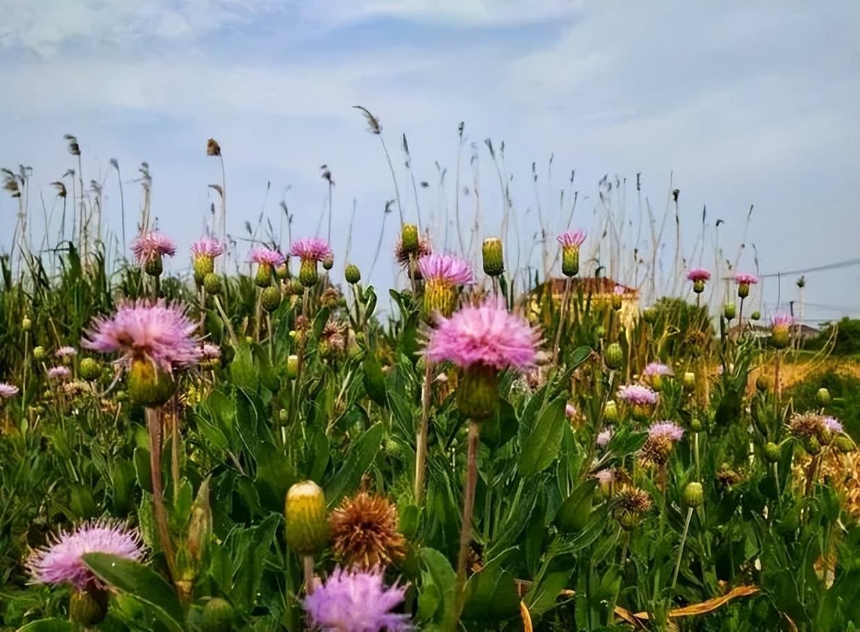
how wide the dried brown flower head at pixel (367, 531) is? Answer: 2.5 cm
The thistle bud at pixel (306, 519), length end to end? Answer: 2.5 cm
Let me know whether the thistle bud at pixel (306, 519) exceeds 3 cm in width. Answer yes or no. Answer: no
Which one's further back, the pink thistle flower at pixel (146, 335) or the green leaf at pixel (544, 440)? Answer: the green leaf
